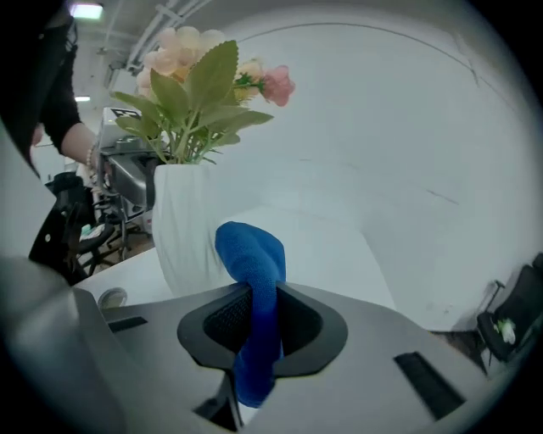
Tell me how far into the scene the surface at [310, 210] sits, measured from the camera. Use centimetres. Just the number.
69.9
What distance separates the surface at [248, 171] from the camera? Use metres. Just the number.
0.771
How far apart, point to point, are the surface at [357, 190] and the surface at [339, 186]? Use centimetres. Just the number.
9.4
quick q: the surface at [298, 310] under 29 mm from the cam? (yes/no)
No.
